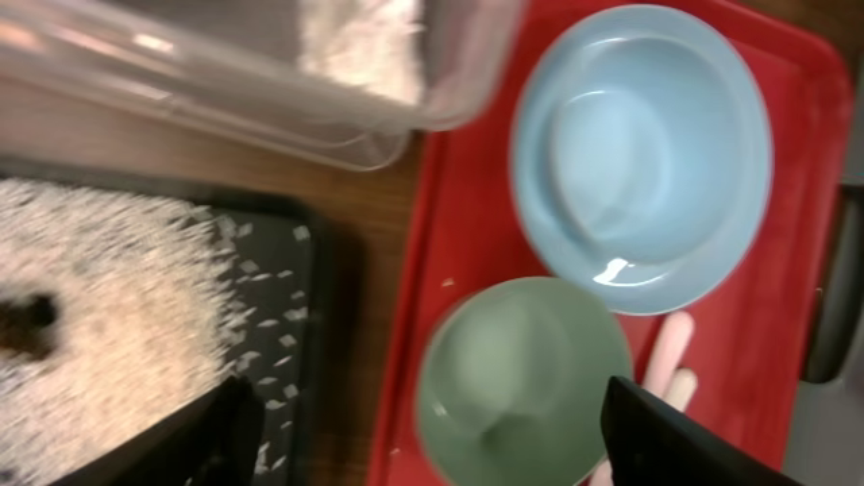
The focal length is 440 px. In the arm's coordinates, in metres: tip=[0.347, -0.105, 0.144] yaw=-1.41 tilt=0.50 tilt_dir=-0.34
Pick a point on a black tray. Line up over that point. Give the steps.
Black tray: pixel (284, 250)
Spot straight below the gripper: (361, 297)
Gap right in the image ≈ -0.041 m
Gap up in the image ≈ 0.027 m
Image right, in the arm's axes = (cos(yaw), sin(yaw)) = (cos(-1.41), sin(-1.41)) = (0.160, -0.987)
Image up, in the arm's axes = (-sin(yaw), cos(yaw)) = (0.987, 0.160)
Move = gap right · image right + gap up · image up = -0.041 · (0.160, -0.987) + 0.027 · (0.987, 0.160) = (0.020, 0.045) m
Goal = tip + move = (0.347, -0.105) + (0.020, 0.045) = (0.367, -0.060) m
Length of the move = √(0.020² + 0.045²) = 0.049 m
Lined up already (within 0.02 m)? 0.049 ≥ 0.02, so no
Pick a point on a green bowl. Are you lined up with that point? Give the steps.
Green bowl: pixel (527, 353)
Spot straight below the gripper: (361, 297)
Gap right in the image ≈ 0.100 m
Gap up in the image ≈ -0.037 m
Image right, in the arm's axes = (cos(yaw), sin(yaw)) = (cos(-1.41), sin(-1.41)) = (0.160, -0.987)
Image up, in the arm's axes = (-sin(yaw), cos(yaw)) = (0.987, 0.160)
Move = gap right · image right + gap up · image up = 0.100 · (0.160, -0.987) + (-0.037) · (0.987, 0.160) = (-0.021, -0.105) m
Goal = tip + move = (0.347, -0.105) + (-0.021, -0.105) = (0.326, -0.210) m
Length of the move = √((-0.021)² + (-0.105)²) = 0.107 m
Lined up (within 0.02 m)? 0.107 ≥ 0.02, so no
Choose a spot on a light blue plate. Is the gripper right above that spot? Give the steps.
Light blue plate: pixel (640, 150)
Spot straight below the gripper: (361, 297)
Gap right in the image ≈ 0.176 m
Gap up in the image ≈ 0.090 m
Image right, in the arm's axes = (cos(yaw), sin(yaw)) = (cos(-1.41), sin(-1.41)) = (0.160, -0.987)
Image up, in the arm's axes = (-sin(yaw), cos(yaw)) = (0.987, 0.160)
Move = gap right · image right + gap up · image up = 0.176 · (0.160, -0.987) + 0.090 · (0.987, 0.160) = (0.117, -0.159) m
Goal = tip + move = (0.347, -0.105) + (0.117, -0.159) = (0.464, -0.264) m
Length of the move = √(0.117² + (-0.159)²) = 0.197 m
Lined up (within 0.02 m)? 0.197 ≥ 0.02, so no
